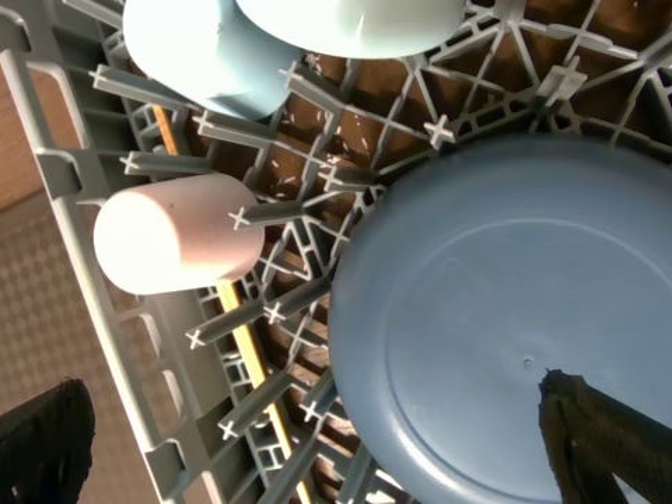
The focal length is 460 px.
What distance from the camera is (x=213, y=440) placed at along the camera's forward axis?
0.997 ft

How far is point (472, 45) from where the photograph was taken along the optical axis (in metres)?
0.26

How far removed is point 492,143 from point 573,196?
43 mm

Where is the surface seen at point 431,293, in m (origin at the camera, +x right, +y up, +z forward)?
(0.041, -0.018, 0.197)

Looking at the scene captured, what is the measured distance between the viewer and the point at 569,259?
0.18 meters

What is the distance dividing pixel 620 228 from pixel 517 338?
0.06 metres

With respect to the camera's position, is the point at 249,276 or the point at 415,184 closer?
the point at 415,184

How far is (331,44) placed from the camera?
194mm

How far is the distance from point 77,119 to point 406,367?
26.2cm

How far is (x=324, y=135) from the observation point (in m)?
0.29

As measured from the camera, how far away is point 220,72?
0.740 feet

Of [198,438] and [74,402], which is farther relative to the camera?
[198,438]

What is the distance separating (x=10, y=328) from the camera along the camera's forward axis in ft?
1.37

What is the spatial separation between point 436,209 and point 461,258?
0.02m

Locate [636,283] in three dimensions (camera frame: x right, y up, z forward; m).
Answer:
(0.113, -0.012, 0.178)

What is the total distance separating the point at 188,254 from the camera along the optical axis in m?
0.24

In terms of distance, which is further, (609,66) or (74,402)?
(609,66)
